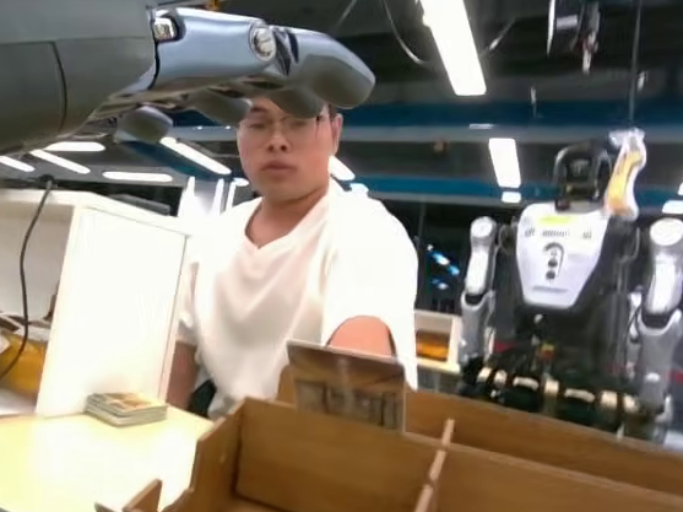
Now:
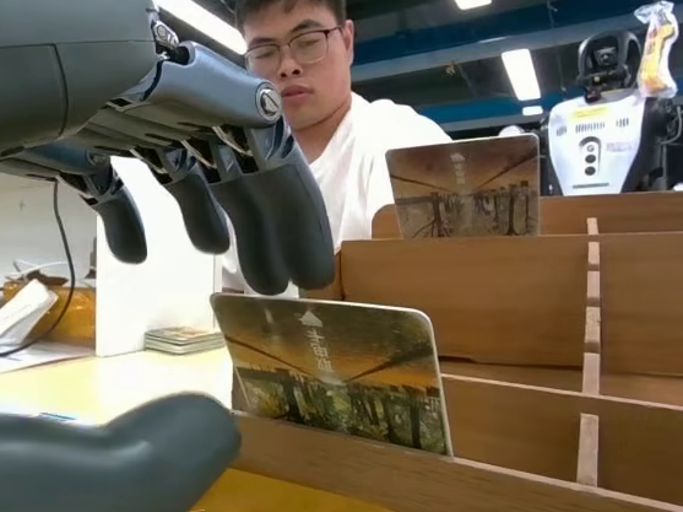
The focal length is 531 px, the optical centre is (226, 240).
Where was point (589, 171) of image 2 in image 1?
[549, 275]
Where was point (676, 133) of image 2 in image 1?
[632, 254]
